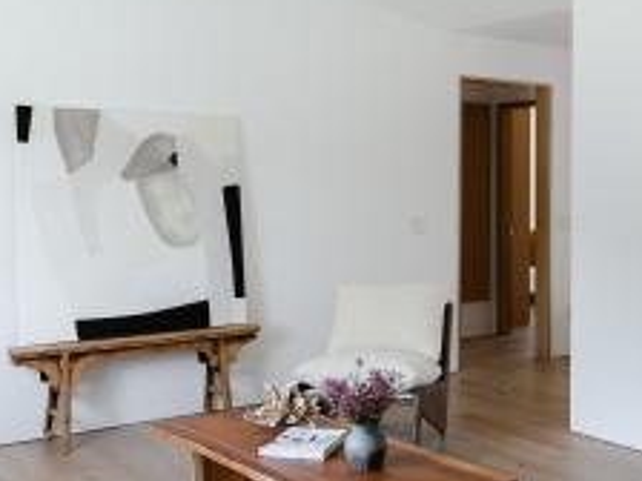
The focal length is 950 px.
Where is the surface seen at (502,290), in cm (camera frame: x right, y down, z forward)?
(162, 44, 829)

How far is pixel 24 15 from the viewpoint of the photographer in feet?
16.9

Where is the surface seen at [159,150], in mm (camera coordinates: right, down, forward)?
(-884, -515, 5506)

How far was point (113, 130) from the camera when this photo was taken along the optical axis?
538cm

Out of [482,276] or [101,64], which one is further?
[482,276]

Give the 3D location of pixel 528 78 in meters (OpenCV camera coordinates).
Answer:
(1.55, -1.21, 6.90)

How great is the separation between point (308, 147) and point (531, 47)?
2.04 meters

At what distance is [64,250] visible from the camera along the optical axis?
17.3 ft

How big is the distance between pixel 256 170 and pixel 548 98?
96.8 inches

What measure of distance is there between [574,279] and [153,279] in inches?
91.2

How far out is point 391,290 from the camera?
543 centimetres

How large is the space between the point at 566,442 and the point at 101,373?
100.0 inches

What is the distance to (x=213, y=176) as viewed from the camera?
5.68 metres

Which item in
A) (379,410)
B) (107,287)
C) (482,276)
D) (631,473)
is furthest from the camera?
(482,276)

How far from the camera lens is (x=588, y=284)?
484 centimetres

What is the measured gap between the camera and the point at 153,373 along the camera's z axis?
222 inches

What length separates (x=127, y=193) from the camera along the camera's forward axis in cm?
542

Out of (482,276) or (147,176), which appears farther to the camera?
(482,276)

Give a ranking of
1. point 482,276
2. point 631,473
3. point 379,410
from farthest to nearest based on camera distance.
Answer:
point 482,276 > point 631,473 > point 379,410

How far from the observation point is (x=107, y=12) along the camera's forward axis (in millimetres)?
5368

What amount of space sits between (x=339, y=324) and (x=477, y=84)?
9.16 ft

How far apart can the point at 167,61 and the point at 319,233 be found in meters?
1.44
